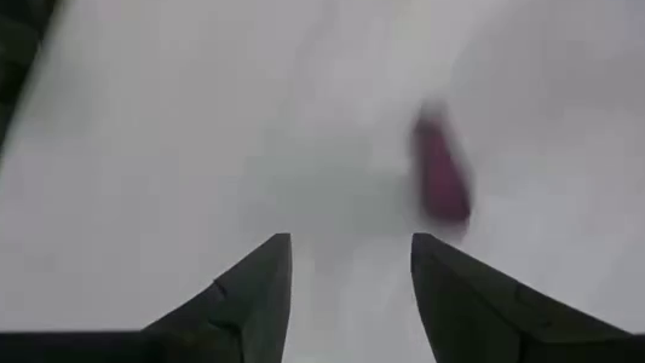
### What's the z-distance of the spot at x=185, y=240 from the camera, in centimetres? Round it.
20 cm

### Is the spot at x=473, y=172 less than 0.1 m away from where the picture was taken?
no

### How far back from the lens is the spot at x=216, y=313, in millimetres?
61 mm

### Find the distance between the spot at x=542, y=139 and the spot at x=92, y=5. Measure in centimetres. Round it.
24 cm

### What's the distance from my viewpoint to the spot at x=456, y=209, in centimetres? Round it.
18 cm

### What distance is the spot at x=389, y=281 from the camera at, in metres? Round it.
0.20 m

